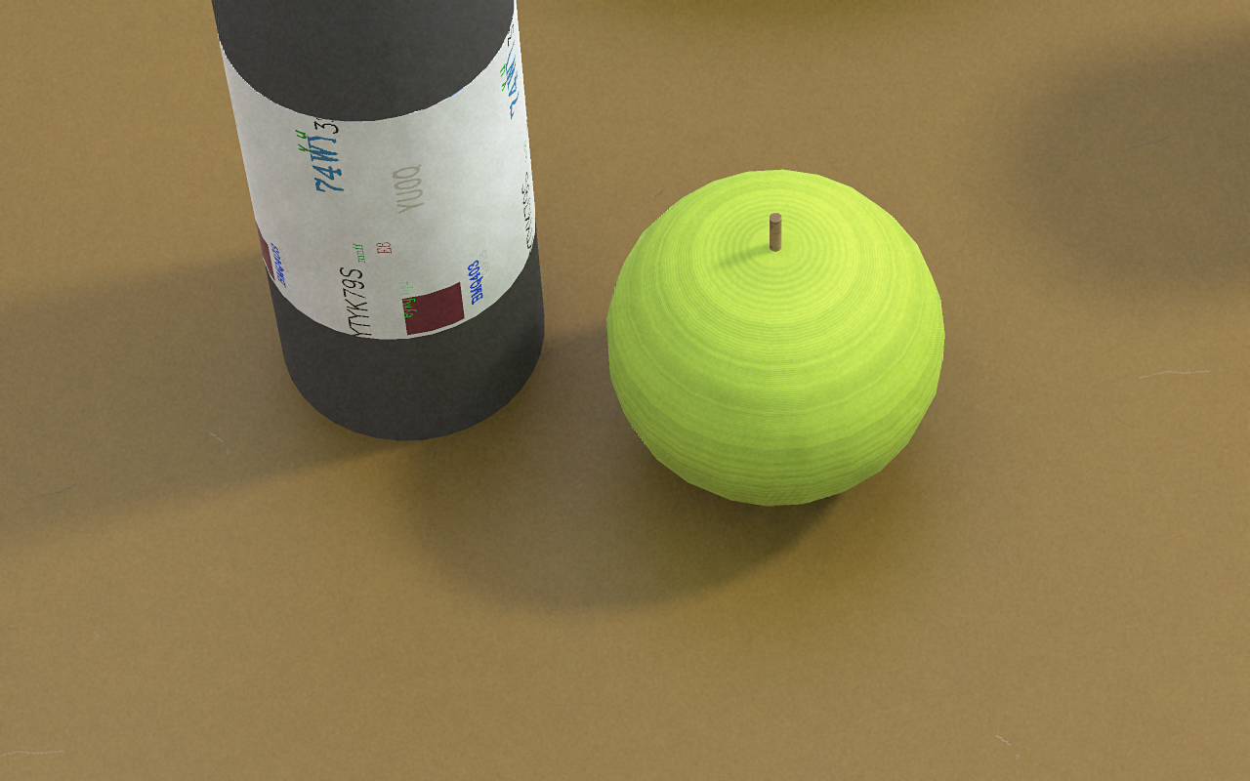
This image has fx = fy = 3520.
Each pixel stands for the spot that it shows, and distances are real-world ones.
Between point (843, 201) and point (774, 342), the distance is 3.9 centimeters.
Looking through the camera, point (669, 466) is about 75.0 centimeters away.
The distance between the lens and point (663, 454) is 74.4 centimeters.
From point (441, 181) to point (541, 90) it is 13.2 centimeters.
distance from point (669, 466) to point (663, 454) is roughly 0.7 centimeters
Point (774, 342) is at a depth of 72.0 centimeters.
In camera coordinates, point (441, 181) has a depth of 70.9 centimeters.
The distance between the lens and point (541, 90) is 83.7 centimeters.
